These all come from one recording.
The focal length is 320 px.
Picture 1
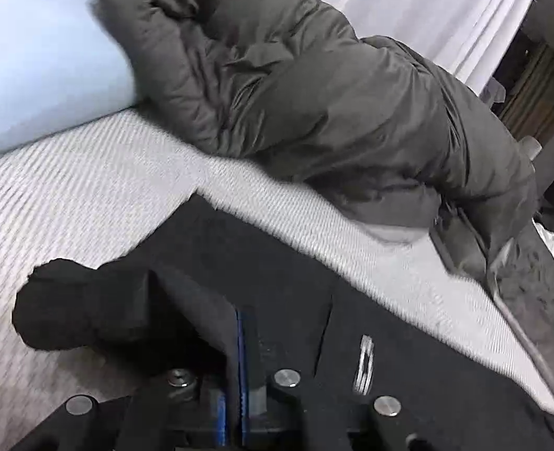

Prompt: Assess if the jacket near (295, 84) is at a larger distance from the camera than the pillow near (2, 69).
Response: Yes.

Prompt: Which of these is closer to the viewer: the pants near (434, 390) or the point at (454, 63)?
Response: The pants near (434, 390).

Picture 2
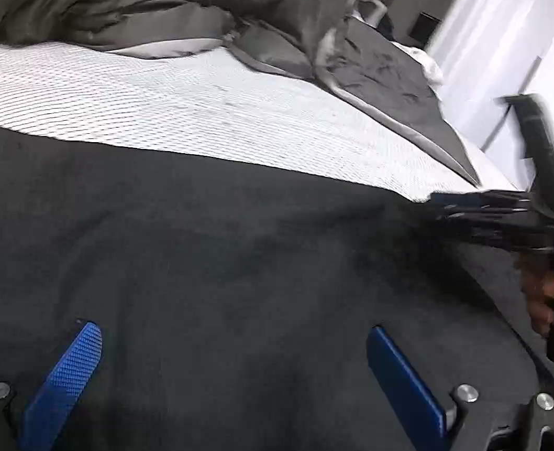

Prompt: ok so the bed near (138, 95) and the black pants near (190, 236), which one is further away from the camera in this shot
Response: The bed.

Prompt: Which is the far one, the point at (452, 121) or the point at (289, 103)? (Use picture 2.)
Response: The point at (452, 121).

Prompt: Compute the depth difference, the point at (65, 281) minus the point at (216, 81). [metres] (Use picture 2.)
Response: About -0.344m.

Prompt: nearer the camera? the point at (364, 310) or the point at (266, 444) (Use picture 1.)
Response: The point at (266, 444).

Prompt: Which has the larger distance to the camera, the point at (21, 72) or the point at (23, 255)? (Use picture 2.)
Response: The point at (21, 72).

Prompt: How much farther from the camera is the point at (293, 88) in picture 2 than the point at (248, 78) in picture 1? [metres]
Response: 0.107m.

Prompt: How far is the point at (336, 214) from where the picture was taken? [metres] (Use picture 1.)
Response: About 0.574m.

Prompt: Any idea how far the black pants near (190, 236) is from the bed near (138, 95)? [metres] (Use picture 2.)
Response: About 0.257m.

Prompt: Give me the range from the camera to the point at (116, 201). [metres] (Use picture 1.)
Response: About 0.324m.

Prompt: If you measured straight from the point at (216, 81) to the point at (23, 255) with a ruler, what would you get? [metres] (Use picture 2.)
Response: About 0.434m.

